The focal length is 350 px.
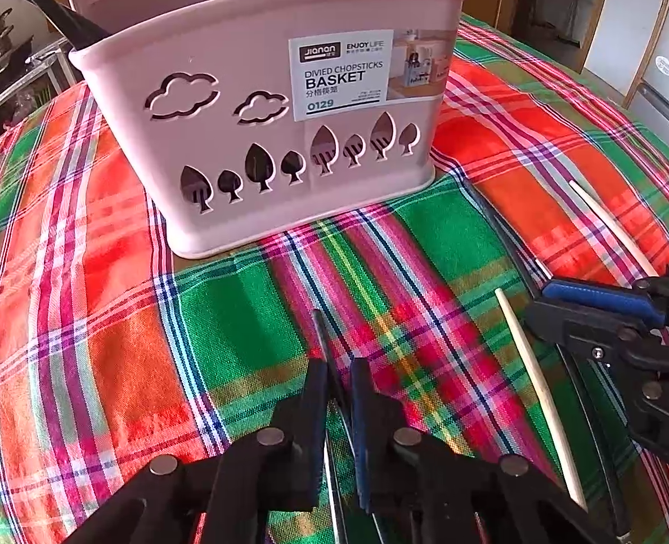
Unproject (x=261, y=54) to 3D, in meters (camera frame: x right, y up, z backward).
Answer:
(-0.024, 0.070, -0.094)

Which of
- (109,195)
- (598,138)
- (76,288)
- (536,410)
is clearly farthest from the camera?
(598,138)

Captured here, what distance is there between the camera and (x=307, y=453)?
7.4 centimetres

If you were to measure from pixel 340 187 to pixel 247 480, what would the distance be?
13.1cm

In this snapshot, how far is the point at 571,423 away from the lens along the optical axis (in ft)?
0.36

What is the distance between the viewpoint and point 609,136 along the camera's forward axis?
0.21 m

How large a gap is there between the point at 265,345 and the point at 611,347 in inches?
5.19

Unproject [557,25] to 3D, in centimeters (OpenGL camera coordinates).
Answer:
(223.4, 252.8, -226.9)

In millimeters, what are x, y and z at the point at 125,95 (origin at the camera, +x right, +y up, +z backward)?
(-68, 57, -86)

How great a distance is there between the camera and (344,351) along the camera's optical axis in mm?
130

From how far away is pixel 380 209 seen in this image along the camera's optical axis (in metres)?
0.17

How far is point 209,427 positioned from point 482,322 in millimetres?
117

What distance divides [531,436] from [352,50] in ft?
0.52

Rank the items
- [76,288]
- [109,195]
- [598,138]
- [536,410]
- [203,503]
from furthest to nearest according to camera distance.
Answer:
1. [598,138]
2. [109,195]
3. [76,288]
4. [536,410]
5. [203,503]

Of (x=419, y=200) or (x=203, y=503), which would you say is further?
(x=419, y=200)

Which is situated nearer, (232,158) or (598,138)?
(232,158)

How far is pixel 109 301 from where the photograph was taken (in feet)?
0.46

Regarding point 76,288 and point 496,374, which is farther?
point 76,288

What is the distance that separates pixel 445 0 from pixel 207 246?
0.480 ft

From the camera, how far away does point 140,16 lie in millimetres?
91

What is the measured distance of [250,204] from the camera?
150 millimetres

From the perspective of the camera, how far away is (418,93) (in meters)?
0.13

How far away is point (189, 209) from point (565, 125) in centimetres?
27.2
